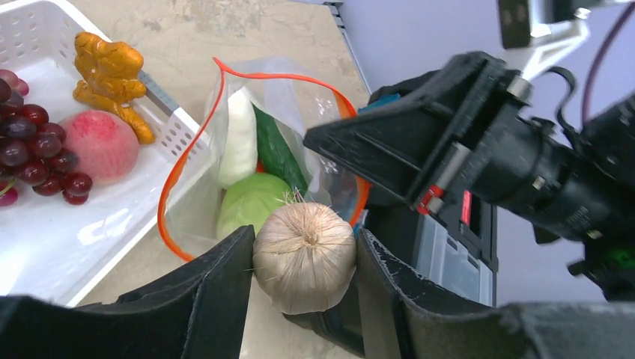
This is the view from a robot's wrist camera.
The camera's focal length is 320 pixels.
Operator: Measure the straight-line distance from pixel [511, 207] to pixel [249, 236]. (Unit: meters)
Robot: Estimated: 0.181 meters.
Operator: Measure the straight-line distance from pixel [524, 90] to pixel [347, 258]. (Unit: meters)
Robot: Estimated: 0.132 meters.
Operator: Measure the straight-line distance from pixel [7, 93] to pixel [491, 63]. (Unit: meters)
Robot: Estimated: 0.323 meters.
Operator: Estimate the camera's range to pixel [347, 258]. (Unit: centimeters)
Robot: Somewhere near 12.7 centimeters.
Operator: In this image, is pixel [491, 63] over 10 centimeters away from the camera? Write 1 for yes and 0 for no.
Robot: 1
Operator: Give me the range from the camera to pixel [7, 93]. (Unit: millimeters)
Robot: Approximately 228 millimeters.
